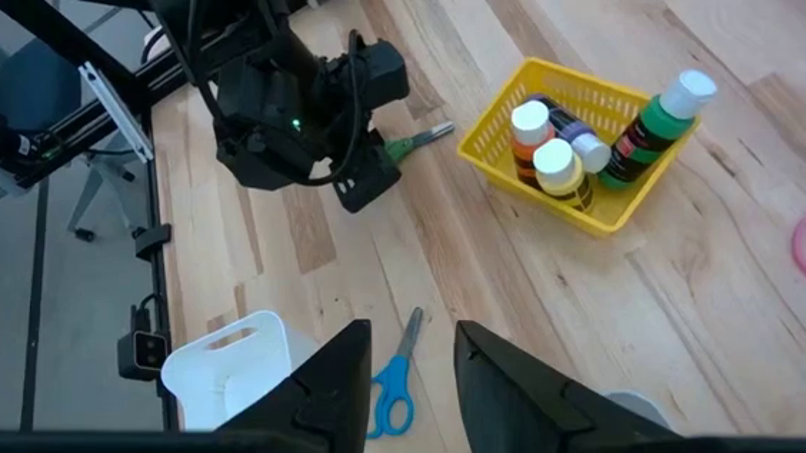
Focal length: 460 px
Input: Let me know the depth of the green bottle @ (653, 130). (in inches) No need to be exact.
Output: The camera is 13 inches from the green bottle @ (653, 130).
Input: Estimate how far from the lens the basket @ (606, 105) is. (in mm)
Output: Depth: 388 millimeters.
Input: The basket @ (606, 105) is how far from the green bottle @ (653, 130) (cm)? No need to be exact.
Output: ~6 centimeters
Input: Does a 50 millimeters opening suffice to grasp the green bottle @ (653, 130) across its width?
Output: Yes.
